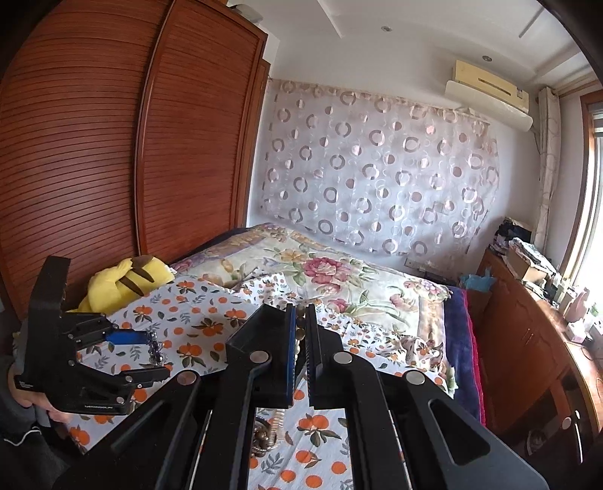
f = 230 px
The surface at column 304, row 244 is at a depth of 61.0 in.
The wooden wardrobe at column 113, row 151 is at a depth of 24.5 in.
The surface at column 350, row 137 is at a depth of 74.4 in.
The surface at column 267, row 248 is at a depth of 53.9 in.
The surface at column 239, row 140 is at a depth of 50.0 in.
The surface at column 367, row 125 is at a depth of 70.5 in.
